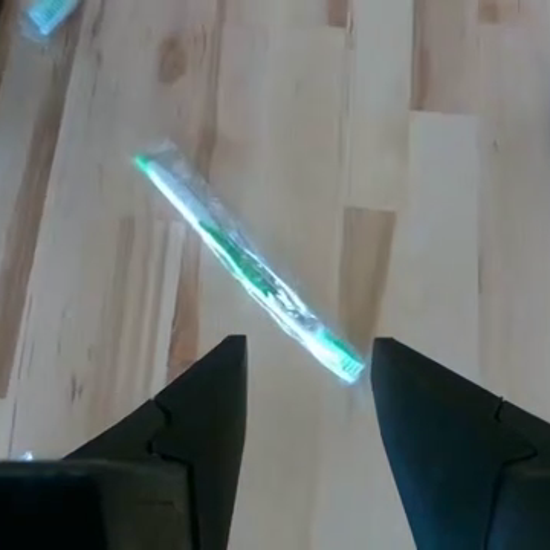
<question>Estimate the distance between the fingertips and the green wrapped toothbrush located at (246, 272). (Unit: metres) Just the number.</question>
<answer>0.177</answer>
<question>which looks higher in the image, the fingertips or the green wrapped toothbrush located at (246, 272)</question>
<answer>the green wrapped toothbrush located at (246, 272)</answer>
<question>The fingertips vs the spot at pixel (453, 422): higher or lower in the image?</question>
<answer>higher</answer>
